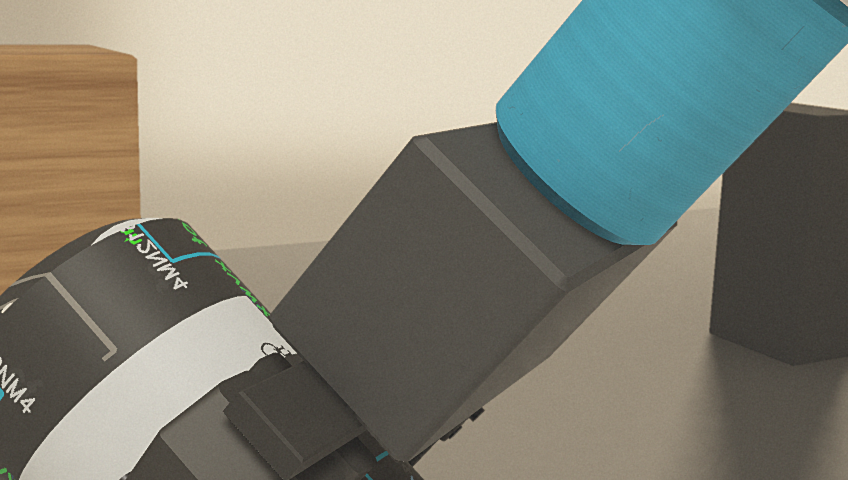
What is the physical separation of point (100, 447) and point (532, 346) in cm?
9.4

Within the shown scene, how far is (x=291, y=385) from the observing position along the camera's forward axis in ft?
0.672

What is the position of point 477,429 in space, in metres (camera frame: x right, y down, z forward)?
(0.124, 0.438, 2.690)

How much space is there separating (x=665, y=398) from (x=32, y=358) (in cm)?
280.0

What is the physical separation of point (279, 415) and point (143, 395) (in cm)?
6.0

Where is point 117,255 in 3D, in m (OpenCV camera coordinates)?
(-0.068, 0.003, 0.258)

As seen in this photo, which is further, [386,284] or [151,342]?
[151,342]

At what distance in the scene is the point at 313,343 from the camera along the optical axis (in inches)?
8.24

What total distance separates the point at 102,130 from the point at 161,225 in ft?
3.029

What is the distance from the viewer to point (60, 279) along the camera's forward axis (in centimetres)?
25.2

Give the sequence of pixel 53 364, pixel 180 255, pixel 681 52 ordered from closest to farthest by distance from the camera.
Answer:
pixel 681 52, pixel 53 364, pixel 180 255

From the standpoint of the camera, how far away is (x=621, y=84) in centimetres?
19.8

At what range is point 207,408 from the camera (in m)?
0.199

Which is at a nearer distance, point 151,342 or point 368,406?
point 368,406

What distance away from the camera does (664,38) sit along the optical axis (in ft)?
0.637

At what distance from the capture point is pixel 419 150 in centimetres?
19.4

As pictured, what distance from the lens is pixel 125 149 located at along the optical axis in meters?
1.168

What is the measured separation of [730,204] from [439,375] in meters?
3.311

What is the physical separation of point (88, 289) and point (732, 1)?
0.481 ft

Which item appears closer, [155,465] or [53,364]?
[155,465]

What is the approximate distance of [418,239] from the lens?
0.197 m

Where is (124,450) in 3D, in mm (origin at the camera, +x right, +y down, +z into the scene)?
(-62, 44, 242)

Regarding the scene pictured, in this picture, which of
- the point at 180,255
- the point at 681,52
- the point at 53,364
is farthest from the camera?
the point at 180,255
